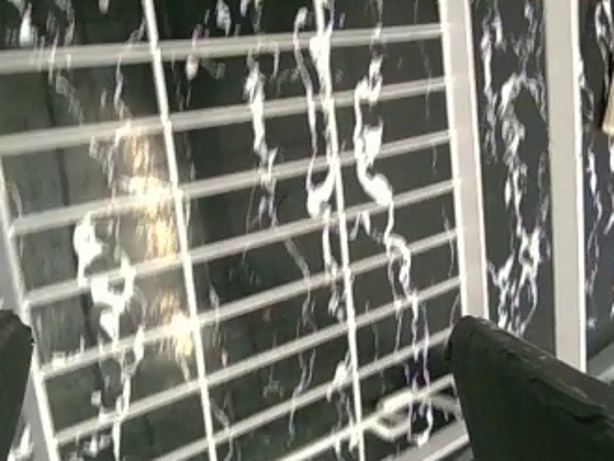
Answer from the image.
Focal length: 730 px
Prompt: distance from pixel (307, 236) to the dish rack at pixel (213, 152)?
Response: 74 millimetres

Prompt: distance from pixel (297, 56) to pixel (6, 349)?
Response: 268 millimetres

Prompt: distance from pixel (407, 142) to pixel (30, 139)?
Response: 225 millimetres

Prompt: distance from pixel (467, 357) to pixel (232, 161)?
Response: 220 millimetres

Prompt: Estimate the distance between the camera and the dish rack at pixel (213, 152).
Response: 337 millimetres

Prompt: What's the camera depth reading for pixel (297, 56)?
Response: 367 millimetres

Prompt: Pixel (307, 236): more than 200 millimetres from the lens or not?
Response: yes

